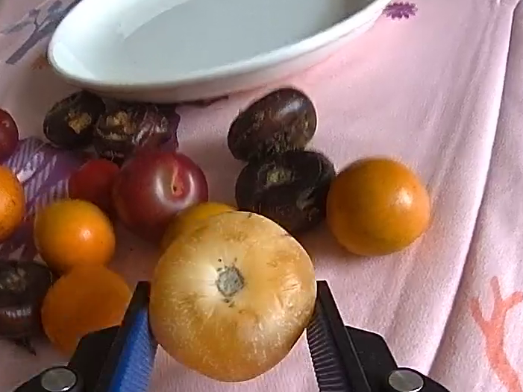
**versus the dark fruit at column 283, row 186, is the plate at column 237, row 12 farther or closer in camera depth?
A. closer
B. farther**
B.

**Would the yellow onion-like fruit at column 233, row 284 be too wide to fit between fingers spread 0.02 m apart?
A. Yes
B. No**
A.

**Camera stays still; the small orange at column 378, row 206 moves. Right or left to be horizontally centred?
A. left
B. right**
A.

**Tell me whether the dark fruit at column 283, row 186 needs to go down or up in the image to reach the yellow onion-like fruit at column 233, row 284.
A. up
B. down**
B.

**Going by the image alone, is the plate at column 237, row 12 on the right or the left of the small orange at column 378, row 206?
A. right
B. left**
B.

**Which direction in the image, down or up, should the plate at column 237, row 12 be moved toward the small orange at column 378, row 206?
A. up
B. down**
B.

